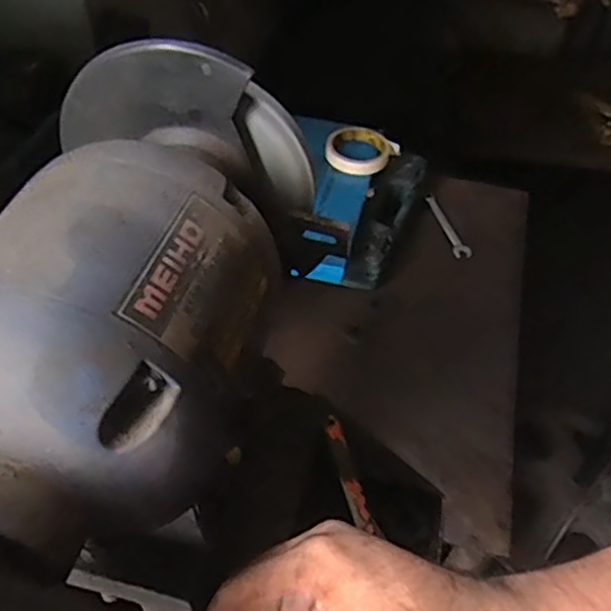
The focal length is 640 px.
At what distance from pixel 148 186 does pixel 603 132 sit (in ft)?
7.33

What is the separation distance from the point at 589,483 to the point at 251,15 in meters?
2.09

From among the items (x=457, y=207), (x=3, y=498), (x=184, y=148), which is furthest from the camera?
(x=457, y=207)

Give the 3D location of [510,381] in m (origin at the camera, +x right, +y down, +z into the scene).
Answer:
(0.252, 0.093, 0.783)

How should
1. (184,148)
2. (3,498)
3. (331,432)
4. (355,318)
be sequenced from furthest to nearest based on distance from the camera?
(355,318), (331,432), (184,148), (3,498)

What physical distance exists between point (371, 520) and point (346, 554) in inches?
7.12

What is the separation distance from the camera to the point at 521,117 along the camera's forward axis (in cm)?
221.2

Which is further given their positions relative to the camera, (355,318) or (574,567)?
(355,318)

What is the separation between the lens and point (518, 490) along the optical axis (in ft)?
5.06

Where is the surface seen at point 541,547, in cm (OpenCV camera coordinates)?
(55.5, 56.9, 149.5)

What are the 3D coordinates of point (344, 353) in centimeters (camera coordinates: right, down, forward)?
(4.9, 6.0, 79.9)

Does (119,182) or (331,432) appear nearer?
(119,182)

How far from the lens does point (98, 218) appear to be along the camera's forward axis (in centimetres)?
25.9

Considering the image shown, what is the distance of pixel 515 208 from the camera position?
1.01 meters

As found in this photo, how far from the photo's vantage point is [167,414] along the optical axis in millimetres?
235

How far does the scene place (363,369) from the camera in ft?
2.57

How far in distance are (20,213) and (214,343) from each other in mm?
98

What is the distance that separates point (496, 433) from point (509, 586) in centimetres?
48.6

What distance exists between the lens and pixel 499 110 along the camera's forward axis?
7.408 ft

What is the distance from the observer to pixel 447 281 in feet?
3.04

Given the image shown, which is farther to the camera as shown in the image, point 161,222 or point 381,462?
point 381,462

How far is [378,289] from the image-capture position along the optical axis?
90.4 centimetres

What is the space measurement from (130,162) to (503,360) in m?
0.62
